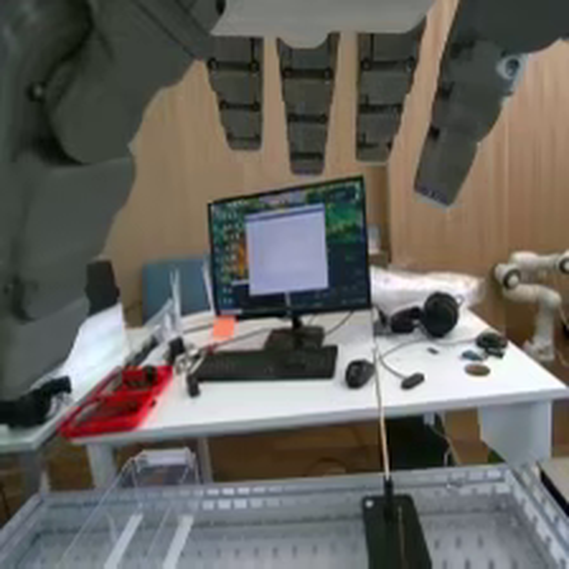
wondering how long the monitor near x=293, y=252 is
In centimeters, please. 54.7 cm
